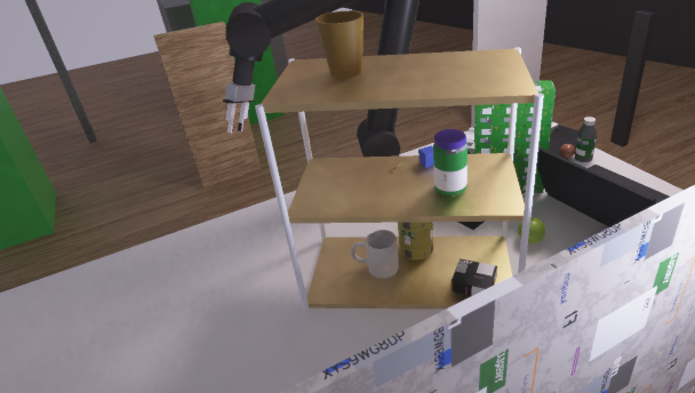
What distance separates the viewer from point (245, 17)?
1.147 metres

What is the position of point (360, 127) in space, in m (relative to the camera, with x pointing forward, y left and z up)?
(1.379, -0.038, 0.195)

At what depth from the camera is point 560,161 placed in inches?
43.35

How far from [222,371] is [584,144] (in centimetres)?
111.3

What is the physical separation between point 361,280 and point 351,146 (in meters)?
1.889

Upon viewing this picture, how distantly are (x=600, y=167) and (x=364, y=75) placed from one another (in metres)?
0.847

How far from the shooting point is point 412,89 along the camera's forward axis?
79.2 centimetres

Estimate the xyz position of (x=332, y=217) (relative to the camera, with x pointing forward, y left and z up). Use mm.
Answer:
(914, 28, -39)

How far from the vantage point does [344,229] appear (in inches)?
50.17

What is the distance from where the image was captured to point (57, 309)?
116.2 cm

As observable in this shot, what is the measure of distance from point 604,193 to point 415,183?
441 mm

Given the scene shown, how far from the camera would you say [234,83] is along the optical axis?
4.064ft

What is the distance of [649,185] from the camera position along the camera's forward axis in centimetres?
126.6

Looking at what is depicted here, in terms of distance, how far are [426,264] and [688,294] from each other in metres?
0.513

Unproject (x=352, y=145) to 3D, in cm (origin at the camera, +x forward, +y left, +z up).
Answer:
(292.9, -3.3, 30.4)

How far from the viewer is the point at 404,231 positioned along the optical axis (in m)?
1.084

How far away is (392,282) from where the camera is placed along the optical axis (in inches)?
42.30

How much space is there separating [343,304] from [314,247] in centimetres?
22.3
